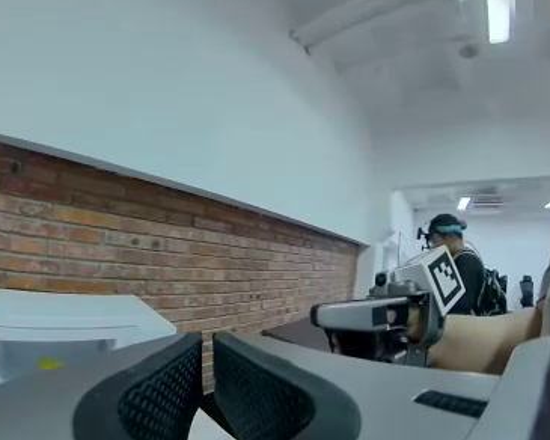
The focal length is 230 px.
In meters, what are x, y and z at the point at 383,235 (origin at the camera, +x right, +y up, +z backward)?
(1.246, -0.174, -2.652)

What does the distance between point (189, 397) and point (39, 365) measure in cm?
68.1

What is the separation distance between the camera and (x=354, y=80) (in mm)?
2267

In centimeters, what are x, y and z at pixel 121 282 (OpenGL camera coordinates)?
(-51.0, -22.0, -63.6)

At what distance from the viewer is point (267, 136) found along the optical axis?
3.609ft

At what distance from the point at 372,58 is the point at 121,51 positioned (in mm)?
2233

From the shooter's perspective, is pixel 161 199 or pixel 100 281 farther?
pixel 161 199

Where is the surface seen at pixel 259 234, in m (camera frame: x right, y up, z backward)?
(-0.079, -0.077, -1.239)

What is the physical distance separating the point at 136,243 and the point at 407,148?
2957mm

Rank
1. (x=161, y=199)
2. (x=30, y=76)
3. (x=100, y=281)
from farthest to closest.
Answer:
(x=161, y=199)
(x=100, y=281)
(x=30, y=76)

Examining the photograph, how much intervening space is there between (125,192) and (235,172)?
0.441 metres

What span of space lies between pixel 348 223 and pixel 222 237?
1.303 metres

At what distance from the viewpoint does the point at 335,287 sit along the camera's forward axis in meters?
2.146

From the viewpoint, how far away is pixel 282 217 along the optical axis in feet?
4.044

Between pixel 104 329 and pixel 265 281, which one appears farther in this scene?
pixel 265 281

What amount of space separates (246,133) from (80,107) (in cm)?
67.1

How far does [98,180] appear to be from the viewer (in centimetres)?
57.8

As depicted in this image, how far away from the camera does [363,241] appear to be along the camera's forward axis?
239.7 centimetres

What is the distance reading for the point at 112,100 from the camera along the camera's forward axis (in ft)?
1.651

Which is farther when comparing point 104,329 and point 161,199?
point 161,199

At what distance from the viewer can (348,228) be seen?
199.4 centimetres

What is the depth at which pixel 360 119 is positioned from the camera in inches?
99.51

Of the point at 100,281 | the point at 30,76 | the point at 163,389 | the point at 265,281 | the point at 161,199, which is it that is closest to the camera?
the point at 163,389
